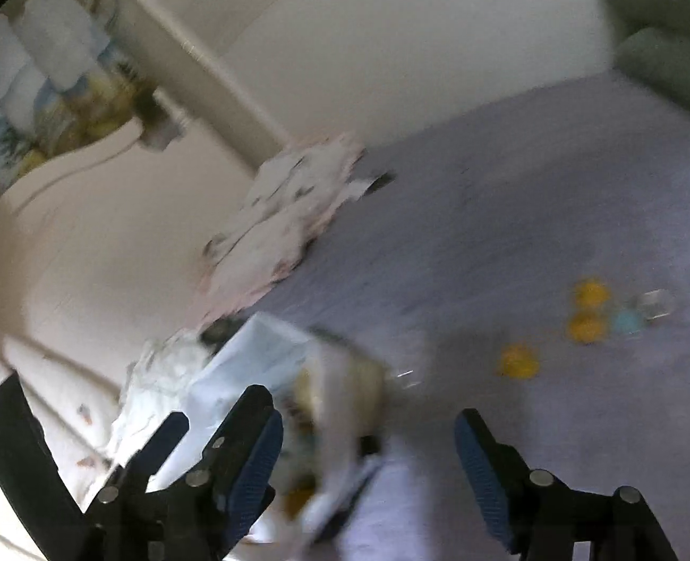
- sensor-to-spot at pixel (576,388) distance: 10in
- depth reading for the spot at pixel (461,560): 8in
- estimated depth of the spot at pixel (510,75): 29in
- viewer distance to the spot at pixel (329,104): 39in
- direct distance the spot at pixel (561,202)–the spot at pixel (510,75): 24in
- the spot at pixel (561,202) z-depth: 16in
